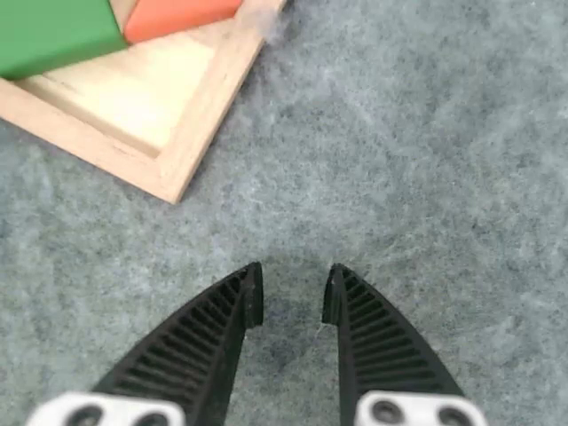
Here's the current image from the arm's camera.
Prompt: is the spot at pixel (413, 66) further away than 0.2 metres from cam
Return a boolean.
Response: false

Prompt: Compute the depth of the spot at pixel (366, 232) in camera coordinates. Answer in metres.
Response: 0.138 metres

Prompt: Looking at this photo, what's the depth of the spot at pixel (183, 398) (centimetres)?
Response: 7.9 centimetres

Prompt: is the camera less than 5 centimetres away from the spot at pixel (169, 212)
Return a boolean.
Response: false

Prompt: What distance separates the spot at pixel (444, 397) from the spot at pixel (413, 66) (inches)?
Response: 4.2 inches

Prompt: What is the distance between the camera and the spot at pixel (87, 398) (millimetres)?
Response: 72 millimetres

